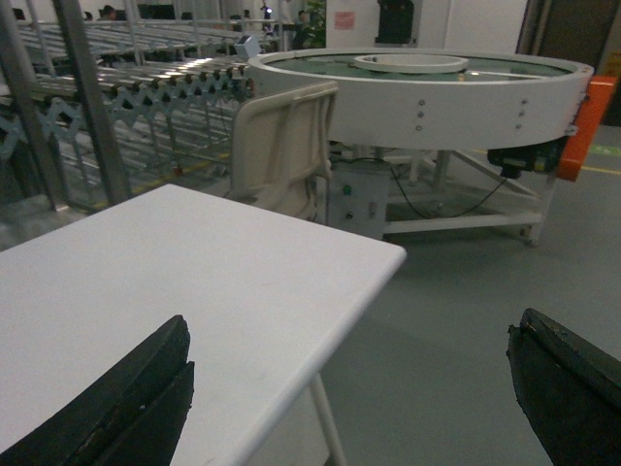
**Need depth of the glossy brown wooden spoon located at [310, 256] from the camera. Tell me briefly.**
I don't see the glossy brown wooden spoon anywhere in the frame.

